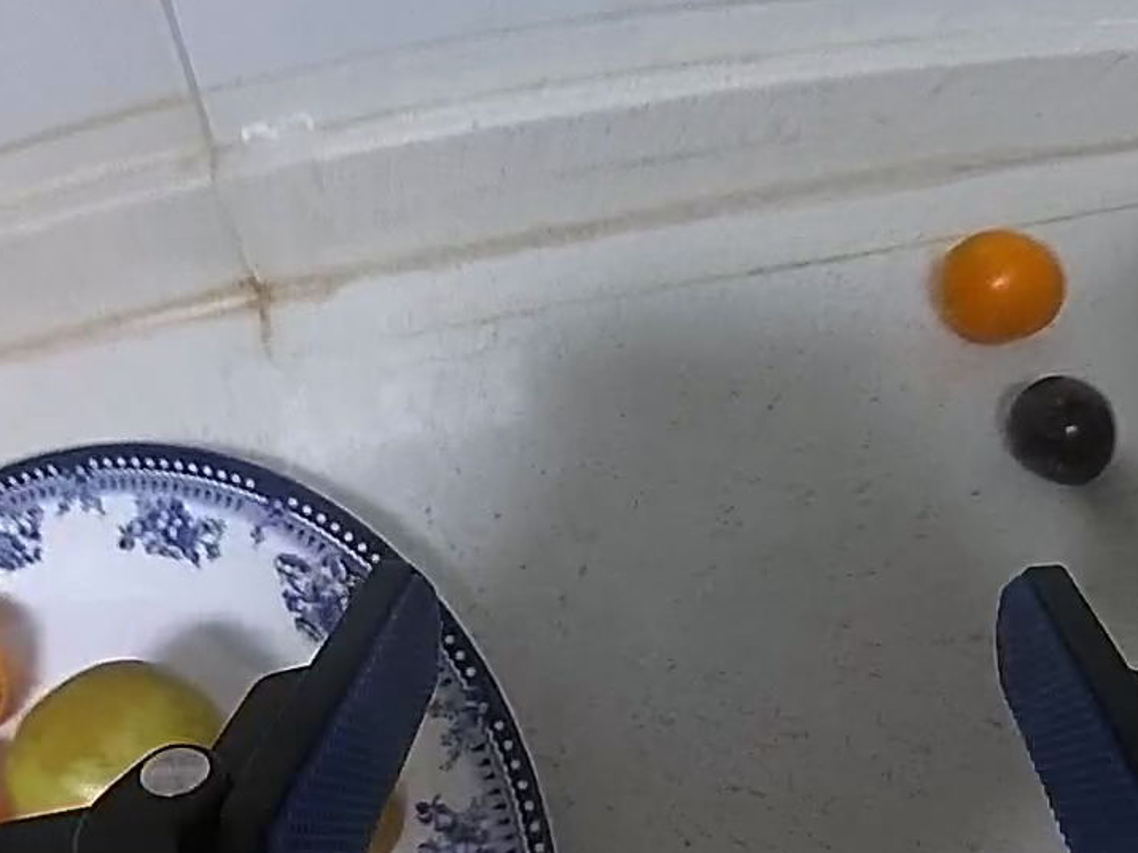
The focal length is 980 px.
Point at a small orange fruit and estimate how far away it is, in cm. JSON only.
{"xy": [998, 284], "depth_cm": 24.6}
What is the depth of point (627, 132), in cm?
26.8
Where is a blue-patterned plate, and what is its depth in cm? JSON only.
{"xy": [175, 556], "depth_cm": 19.8}
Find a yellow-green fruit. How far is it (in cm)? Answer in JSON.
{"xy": [105, 715], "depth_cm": 13.5}
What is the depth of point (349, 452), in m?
0.232
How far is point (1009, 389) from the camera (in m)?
0.253
